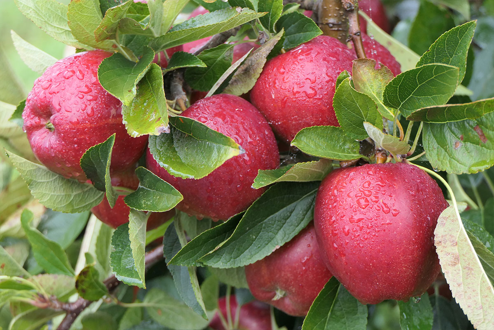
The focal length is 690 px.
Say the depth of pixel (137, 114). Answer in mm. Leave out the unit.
381
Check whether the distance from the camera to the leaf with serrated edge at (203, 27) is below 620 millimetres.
yes
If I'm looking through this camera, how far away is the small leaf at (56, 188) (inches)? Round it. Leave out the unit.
17
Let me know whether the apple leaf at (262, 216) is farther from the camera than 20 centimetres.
yes
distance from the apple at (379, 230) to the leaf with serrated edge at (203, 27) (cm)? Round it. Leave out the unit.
15
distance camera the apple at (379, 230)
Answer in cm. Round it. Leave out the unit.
37
